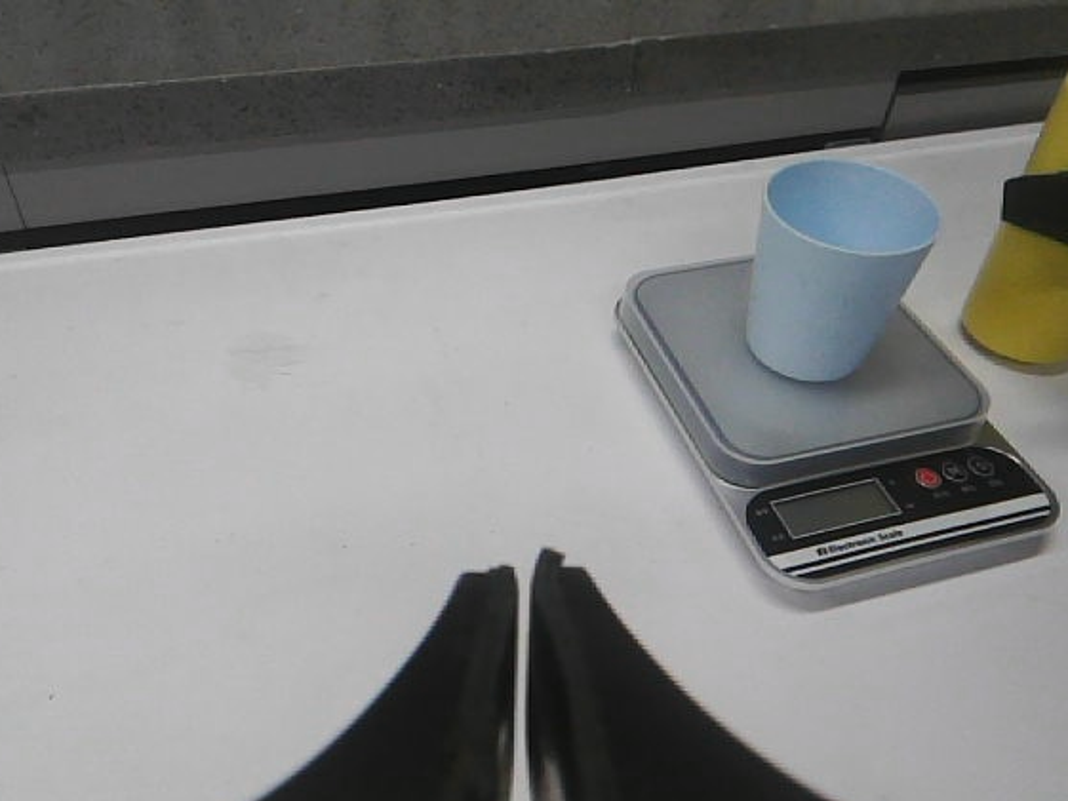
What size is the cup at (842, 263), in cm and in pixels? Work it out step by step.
Physical span ≈ 10.0 cm
Opposite edges: (825, 380), (858, 163)
Span in pixels = √((858 - 825)² + (380 - 163)²) = 219 px
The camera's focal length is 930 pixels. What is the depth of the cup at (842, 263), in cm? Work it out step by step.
Depth = focal length × physical span / span in pixels = 930 × 10.0 / 219 = 42.5 cm
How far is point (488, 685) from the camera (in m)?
0.092
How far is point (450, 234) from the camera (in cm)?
59.0
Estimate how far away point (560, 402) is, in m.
0.485
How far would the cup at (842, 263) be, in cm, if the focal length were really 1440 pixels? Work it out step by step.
Depth = focal length × physical span / span in pixels = 1440 × 10.0 / 219 = 65.8 cm
